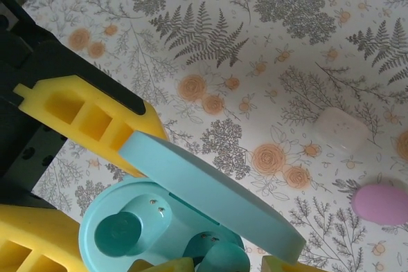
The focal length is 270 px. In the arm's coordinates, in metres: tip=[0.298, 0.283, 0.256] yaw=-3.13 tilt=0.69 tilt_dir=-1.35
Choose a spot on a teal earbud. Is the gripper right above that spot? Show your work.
Teal earbud: at (223, 270)
Spot straight below the gripper: (227, 269)
Error right in the image ~ 0.000 m
Error up in the image ~ 0.001 m
Image right, in the arm's axes = (cos(yaw), sin(yaw)) = (cos(-3.13), sin(-3.13)) = (-1.000, -0.012)
Image up, in the arm's axes = (-sin(yaw), cos(yaw)) = (0.012, -1.000)
Move = error right * image right + error up * image up = 0.000 * (-1.000, -0.012) + 0.001 * (0.012, -1.000) = (0.000, -0.001) m
New position = tip + move = (0.298, 0.283) + (0.000, -0.001) = (0.298, 0.282) m
Distance to move = sqrt(0.000**2 + (-0.001)**2) = 0.001 m
Lined up (within 0.02 m)? 0.001 < 0.02, so yes
